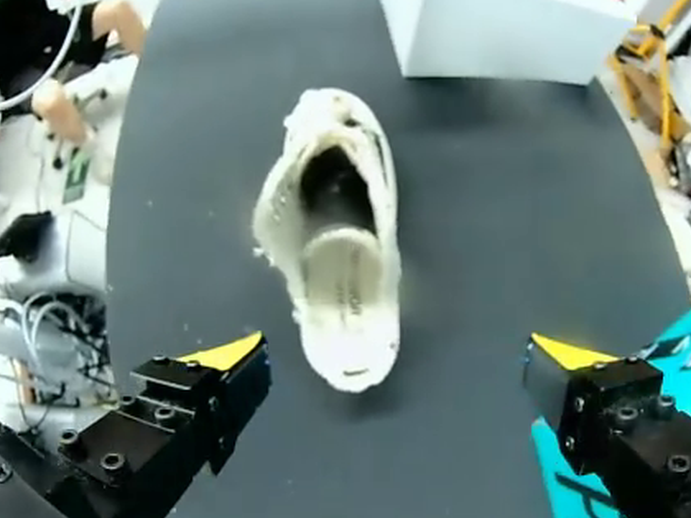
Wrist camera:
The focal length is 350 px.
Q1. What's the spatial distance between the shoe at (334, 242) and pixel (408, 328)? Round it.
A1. Approx. 11 centimeters

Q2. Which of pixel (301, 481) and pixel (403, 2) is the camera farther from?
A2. Pixel (403, 2)

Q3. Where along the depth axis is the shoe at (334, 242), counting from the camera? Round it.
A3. Approx. 24 centimeters

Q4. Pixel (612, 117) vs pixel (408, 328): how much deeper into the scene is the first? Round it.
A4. Approx. 7 centimeters

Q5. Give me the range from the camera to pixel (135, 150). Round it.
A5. Approx. 34 centimeters

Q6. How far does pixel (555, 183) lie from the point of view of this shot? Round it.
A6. Approx. 33 centimeters

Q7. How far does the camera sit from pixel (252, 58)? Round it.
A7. Approx. 38 centimeters

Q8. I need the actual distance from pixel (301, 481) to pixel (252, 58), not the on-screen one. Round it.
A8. Approx. 46 centimeters

